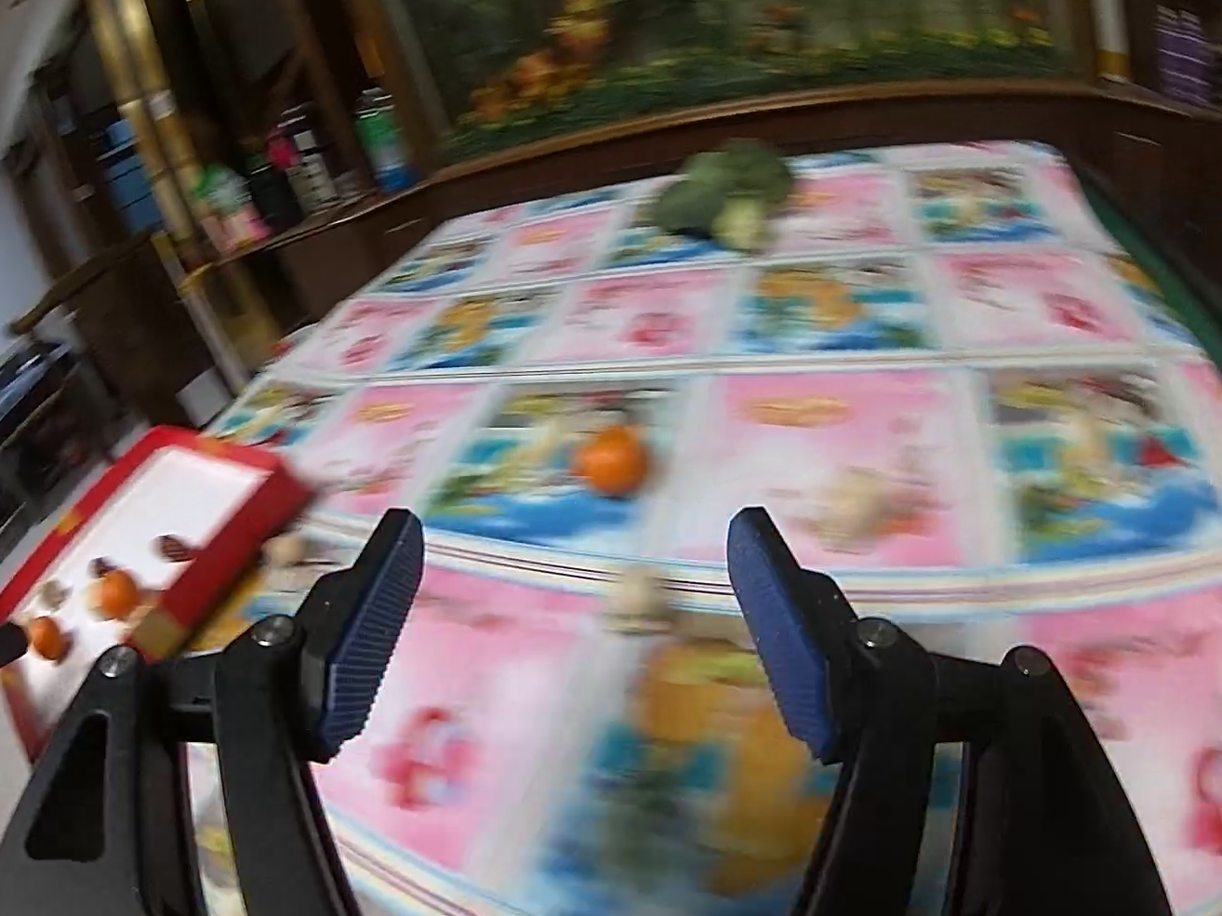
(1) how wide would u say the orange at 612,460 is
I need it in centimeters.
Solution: 3.2 cm
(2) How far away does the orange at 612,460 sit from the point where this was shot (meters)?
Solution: 0.254 m
